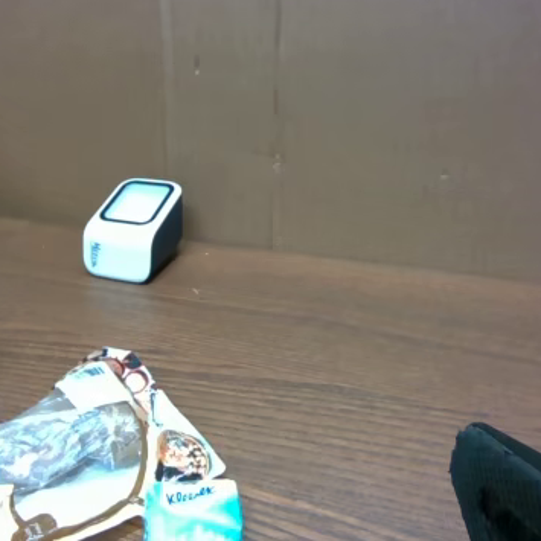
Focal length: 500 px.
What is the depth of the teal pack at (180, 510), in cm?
26.8
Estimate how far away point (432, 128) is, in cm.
53.6
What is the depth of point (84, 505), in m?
0.288
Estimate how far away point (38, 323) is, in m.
0.495
